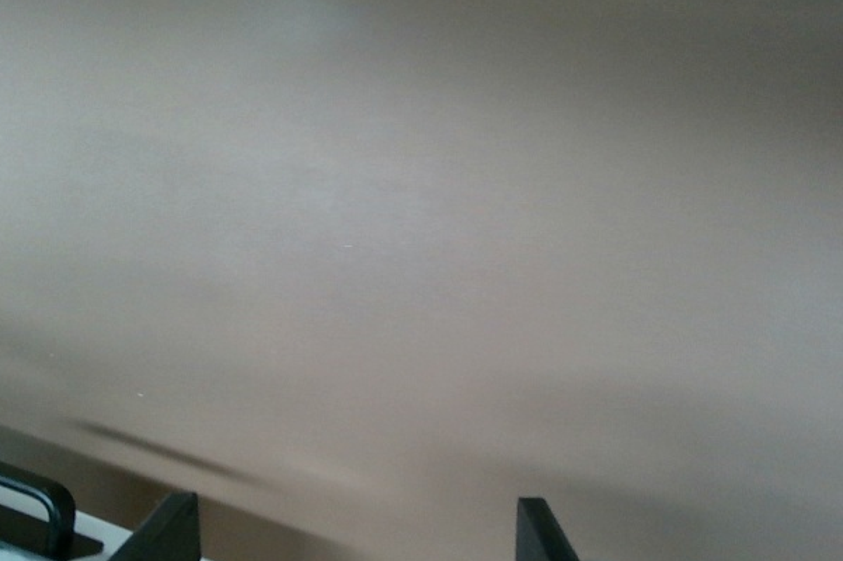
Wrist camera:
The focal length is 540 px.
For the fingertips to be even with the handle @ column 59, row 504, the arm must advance 12 cm.
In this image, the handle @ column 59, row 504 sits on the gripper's left.
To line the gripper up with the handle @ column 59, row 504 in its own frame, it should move 17 cm to the left and 6 cm down.
